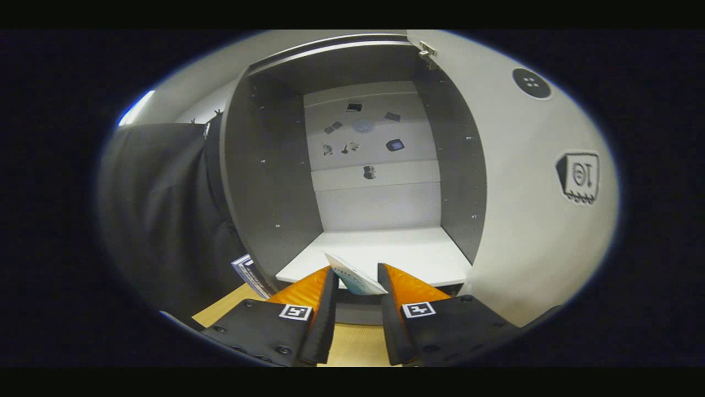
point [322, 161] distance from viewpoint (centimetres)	56.5
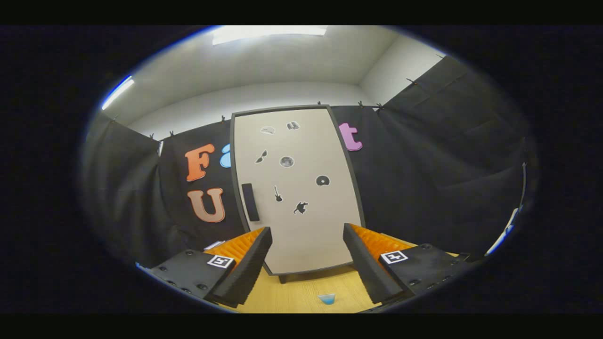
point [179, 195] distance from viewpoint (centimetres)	102.0
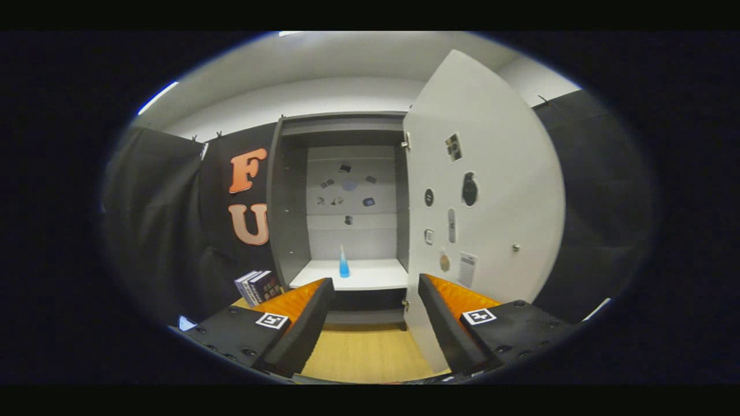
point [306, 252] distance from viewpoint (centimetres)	79.0
